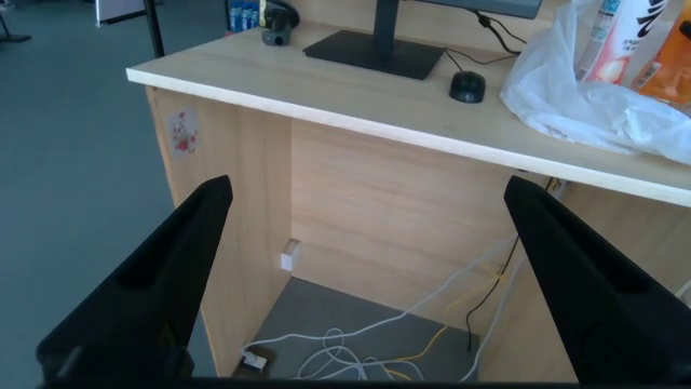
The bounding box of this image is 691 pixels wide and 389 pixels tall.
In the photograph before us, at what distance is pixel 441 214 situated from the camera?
1078 millimetres

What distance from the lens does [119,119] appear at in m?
2.20

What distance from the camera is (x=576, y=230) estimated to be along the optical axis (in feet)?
0.34

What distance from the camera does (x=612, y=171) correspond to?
401mm

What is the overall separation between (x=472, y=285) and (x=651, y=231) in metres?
0.69

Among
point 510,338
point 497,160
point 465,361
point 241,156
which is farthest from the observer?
point 465,361

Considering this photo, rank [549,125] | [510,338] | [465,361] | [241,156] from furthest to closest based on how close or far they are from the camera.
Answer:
[465,361] → [510,338] → [241,156] → [549,125]

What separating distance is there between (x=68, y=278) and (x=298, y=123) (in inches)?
44.75

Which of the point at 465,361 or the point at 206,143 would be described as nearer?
the point at 206,143

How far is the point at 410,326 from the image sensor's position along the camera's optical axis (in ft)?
4.30

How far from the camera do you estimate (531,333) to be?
87.2cm

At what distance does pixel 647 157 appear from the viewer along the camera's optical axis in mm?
435

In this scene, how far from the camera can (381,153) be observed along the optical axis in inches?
39.95

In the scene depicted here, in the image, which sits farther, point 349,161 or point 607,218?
point 349,161

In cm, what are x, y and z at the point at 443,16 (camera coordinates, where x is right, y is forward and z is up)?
(21.2, 78.8, 41.7)

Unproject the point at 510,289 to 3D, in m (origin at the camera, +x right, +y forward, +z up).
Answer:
(0.491, 1.084, -0.255)

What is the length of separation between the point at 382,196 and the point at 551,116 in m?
0.67

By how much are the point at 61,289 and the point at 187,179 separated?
1091 millimetres

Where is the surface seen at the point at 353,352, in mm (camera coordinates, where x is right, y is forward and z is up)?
(20, 1234, -510)

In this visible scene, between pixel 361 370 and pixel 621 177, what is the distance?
1.02 m

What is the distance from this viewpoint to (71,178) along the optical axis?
5.923ft

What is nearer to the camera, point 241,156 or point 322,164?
point 241,156

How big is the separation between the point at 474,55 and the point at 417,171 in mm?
353
